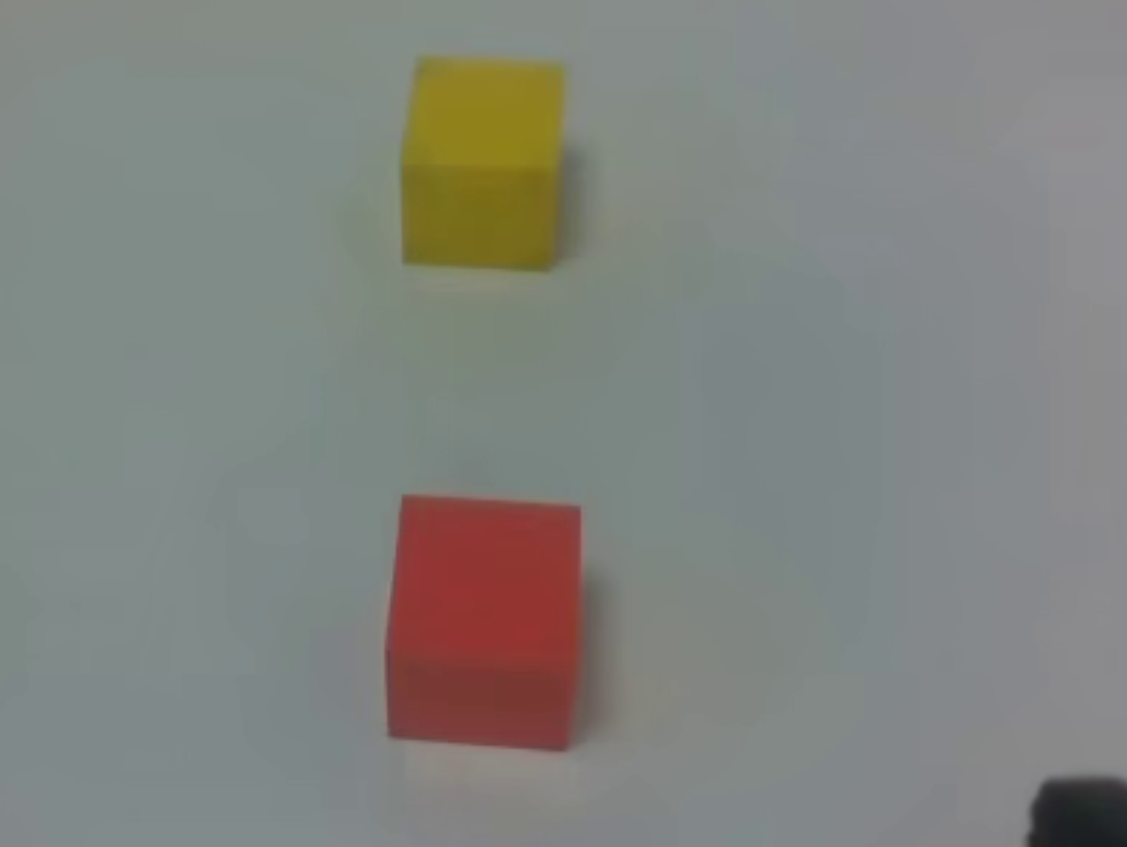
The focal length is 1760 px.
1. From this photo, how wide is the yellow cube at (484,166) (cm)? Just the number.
4.1
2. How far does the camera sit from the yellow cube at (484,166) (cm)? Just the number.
45.4
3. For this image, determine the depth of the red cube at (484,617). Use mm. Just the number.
372
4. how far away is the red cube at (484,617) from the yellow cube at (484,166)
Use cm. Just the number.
13.6
